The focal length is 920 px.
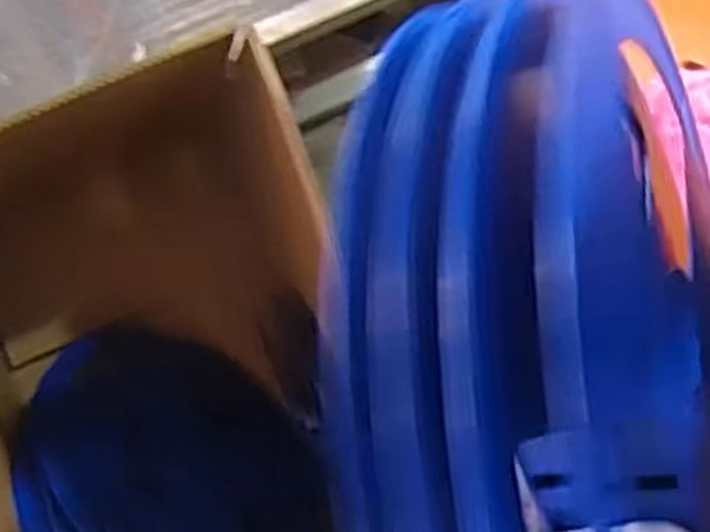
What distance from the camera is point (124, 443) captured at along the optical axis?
101.9 cm

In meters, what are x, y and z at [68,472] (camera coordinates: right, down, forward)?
(-0.308, 0.221, 0.974)

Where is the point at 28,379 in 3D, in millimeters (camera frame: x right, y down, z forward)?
(-425, 147, 1171)

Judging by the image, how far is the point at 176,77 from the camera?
764mm

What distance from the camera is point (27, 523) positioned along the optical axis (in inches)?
37.50

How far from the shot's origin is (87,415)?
1.035m

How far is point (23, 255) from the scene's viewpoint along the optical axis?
3.788ft

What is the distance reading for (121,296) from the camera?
3.941ft

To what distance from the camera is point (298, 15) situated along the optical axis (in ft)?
3.052

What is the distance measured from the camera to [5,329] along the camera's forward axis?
116.8 cm

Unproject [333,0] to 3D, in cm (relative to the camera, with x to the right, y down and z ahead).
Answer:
(-2.3, -26.9, 92.5)

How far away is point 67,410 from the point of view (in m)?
1.038
